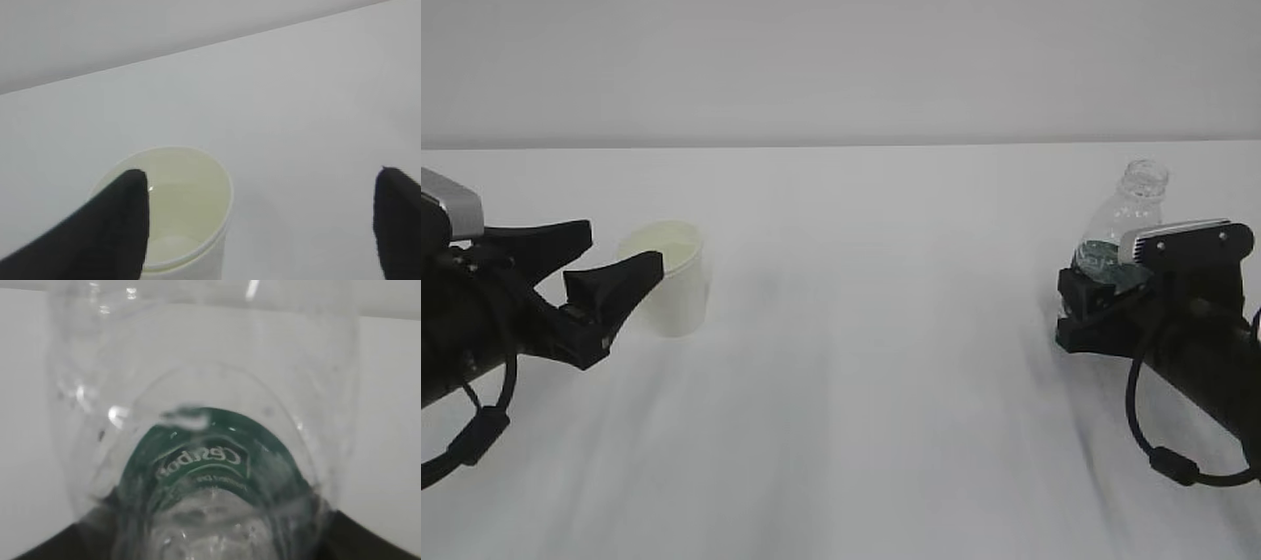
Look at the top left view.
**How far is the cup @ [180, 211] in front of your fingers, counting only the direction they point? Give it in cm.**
10.7 cm.

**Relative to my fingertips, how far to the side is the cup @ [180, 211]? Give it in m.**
0.046 m left.

